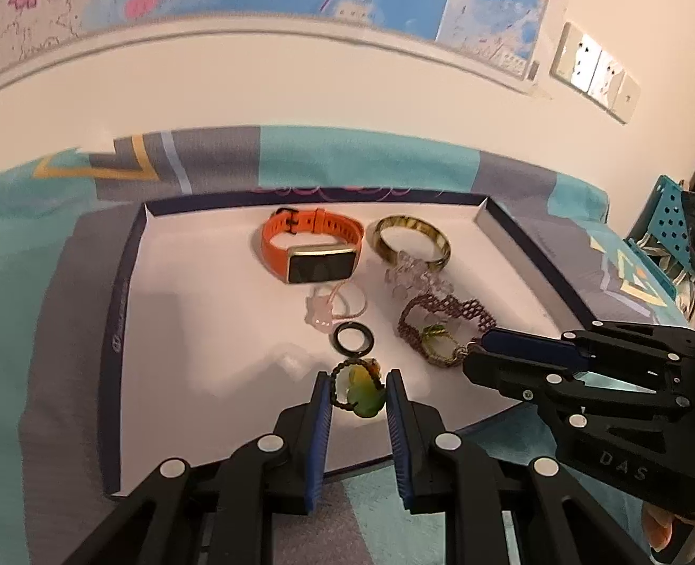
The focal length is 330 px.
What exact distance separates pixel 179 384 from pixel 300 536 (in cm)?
8.9

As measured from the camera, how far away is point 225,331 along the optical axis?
0.164 metres

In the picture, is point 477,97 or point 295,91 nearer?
point 295,91

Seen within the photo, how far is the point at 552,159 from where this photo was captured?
0.401m

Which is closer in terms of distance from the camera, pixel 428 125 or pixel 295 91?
pixel 295 91

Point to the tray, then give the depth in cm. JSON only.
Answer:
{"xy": [113, 326], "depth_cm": 12.2}

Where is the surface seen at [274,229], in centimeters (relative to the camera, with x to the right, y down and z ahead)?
(-5.0, -3.7, 22.0)

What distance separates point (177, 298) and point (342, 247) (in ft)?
0.335

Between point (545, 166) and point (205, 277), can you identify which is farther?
point (545, 166)

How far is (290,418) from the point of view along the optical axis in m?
0.093

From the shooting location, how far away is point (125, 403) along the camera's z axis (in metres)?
0.111

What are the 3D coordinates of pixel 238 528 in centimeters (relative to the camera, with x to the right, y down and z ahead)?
(-2.2, 4.8, 4.8)

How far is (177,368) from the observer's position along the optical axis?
0.142 metres

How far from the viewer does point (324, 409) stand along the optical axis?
0.098 m

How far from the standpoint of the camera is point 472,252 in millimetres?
262

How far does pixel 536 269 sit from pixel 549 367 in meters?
0.147

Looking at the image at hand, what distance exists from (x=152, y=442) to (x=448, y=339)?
168 mm

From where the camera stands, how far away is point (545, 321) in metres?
0.220
